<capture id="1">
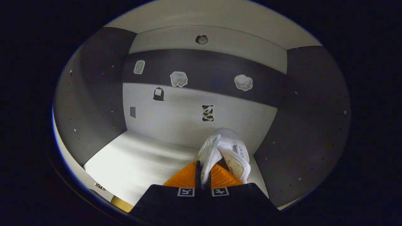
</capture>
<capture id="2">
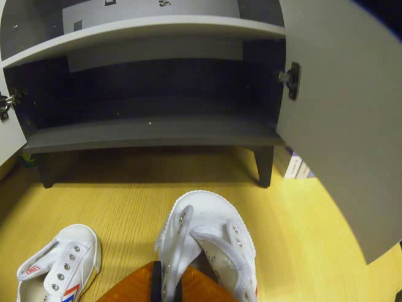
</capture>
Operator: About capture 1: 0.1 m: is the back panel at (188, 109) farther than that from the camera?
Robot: Yes
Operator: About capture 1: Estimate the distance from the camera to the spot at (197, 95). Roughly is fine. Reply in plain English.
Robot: The distance between the lens and the spot at (197, 95) is 0.25 m.
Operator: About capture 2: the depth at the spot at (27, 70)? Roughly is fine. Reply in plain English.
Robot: Measured from the camera, the spot at (27, 70) is 0.25 m away.
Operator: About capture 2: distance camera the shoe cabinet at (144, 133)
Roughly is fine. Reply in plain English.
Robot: The distance between the lens and the shoe cabinet at (144, 133) is 0.30 m.
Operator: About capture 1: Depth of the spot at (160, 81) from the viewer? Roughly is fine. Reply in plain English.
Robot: The distance from the camera to the spot at (160, 81) is 0.24 m.
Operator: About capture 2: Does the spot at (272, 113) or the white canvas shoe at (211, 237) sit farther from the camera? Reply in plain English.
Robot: As for the spot at (272, 113) and the white canvas shoe at (211, 237), the farther away is the spot at (272, 113).
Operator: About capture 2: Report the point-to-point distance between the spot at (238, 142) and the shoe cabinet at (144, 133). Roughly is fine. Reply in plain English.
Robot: As the crow flies, the spot at (238, 142) to the shoe cabinet at (144, 133) is 0.15 m.
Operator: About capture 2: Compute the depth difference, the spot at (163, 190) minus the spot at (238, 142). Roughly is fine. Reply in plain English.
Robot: Compared with the spot at (238, 142), the spot at (163, 190) is farther from the lens by 0.07 m.
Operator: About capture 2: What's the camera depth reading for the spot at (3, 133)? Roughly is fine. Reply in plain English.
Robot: From where the picture was taken, the spot at (3, 133) is about 0.20 m away.
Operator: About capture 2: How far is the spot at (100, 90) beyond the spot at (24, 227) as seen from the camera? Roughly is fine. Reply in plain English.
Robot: The offset in depth of the spot at (100, 90) relative to the spot at (24, 227) is 0.29 m.
